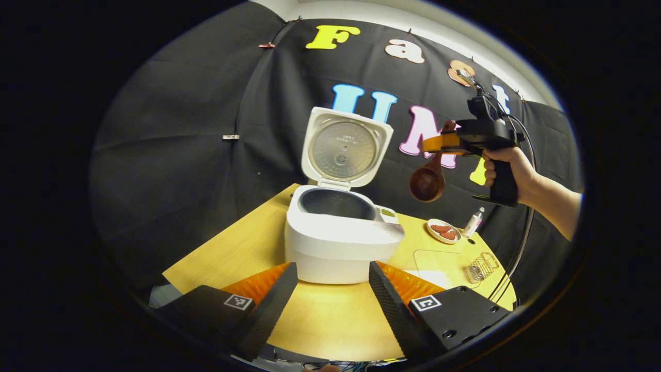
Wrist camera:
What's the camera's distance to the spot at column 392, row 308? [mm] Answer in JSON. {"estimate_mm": 73}
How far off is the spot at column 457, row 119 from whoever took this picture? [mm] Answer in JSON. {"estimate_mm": 628}
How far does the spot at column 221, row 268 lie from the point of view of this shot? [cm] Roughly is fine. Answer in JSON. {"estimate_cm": 28}
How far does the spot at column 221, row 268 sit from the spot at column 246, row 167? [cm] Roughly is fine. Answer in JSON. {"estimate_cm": 72}
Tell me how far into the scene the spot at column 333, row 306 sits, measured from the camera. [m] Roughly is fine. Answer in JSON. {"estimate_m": 0.27}
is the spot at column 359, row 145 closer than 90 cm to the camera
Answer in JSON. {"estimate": true}
